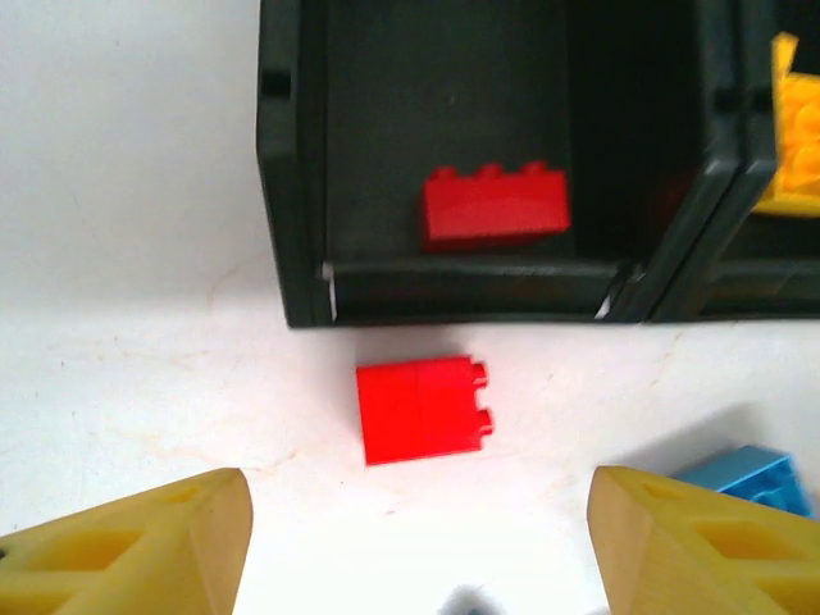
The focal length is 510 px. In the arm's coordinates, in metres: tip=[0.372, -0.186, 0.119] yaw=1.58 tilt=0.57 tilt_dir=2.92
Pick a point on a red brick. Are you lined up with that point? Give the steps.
Red brick: at (422, 408)
Where the gripper would land: (388, 438)
Gap right in the picture ≈ 0.010 m
Gap up in the picture ≈ 0.010 m
Picture right, in the arm's axes = (cos(yaw), sin(yaw)) = (cos(1.58), sin(1.58)) = (-0.009, 1.000)
Picture up, in the arm's axes = (-sin(yaw), cos(yaw)) = (-1.000, -0.009)
Move = gap right × picture right + gap up × picture up = 0.010 × (-0.009, 1.000) + 0.010 × (-1.000, -0.009) = (-0.010, 0.010) m
Goal = tip + move = (0.372, -0.186) + (-0.010, 0.010) = (0.362, -0.176) m
Distance to move = √((-0.010)² + 0.010²) = 0.014 m
Lined up (within 0.02 m)? 0.014 < 0.02, so yes
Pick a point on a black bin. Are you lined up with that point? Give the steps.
Black bin: at (292, 192)
Where the gripper would land: (388, 438)
Gap right in the picture ≈ -0.026 m
Gap up in the picture ≈ 0.066 m
Picture right, in the arm's axes = (cos(yaw), sin(yaw)) = (cos(1.58), sin(1.58)) = (-0.009, 1.000)
Picture up, in the arm's axes = (-sin(yaw), cos(yaw)) = (-1.000, -0.009)
Move = gap right × picture right + gap up × picture up = -0.026 × (-0.009, 1.000) + 0.066 × (-1.000, -0.009) = (-0.066, -0.027) m
Goal = tip + move = (0.372, -0.186) + (-0.066, -0.027) = (0.306, -0.213) m
Distance to move = √((-0.066)² + (-0.027)²) = 0.071 m
Lined up (within 0.02 m)? 0.071 ≥ 0.02, so no
